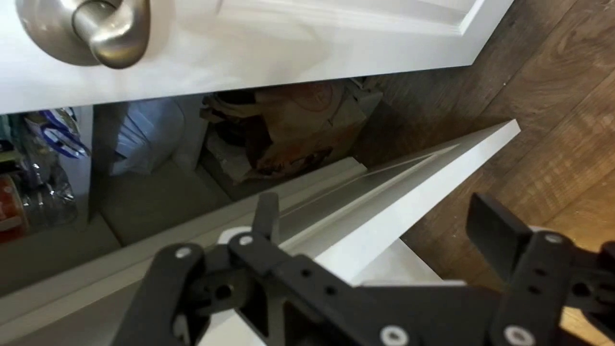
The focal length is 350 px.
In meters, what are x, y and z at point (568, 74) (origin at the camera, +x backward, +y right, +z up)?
(-0.828, 0.607, 0.234)

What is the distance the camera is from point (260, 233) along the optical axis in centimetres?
12.2

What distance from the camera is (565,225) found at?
0.915 metres

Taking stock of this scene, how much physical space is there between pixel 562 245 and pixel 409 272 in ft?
3.565

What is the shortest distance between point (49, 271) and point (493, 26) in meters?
1.137

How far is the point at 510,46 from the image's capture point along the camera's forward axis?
2.904 feet

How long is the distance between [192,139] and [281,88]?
351 mm

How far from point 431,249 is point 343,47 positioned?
3.000ft

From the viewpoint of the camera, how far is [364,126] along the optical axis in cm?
120.8

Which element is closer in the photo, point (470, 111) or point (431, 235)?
point (470, 111)

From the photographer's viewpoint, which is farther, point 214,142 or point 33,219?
point 214,142

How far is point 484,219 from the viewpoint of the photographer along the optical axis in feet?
0.483

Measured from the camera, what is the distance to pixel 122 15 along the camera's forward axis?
7.29 inches

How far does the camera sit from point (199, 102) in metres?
0.955

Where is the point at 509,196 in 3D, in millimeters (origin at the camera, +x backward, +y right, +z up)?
(-982, 555, -64)

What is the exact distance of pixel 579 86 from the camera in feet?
2.695

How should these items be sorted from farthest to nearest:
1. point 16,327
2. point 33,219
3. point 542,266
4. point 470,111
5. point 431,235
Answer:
1. point 431,235
2. point 470,111
3. point 33,219
4. point 16,327
5. point 542,266

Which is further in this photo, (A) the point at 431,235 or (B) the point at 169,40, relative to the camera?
(A) the point at 431,235

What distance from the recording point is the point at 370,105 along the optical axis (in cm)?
110.5

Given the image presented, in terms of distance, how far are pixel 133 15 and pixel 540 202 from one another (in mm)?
1041

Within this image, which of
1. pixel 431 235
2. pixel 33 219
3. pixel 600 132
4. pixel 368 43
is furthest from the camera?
pixel 431 235

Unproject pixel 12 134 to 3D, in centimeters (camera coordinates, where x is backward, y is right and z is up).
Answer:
(-69.4, -58.5, 7.8)

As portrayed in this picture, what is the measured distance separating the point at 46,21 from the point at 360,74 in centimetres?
39.9
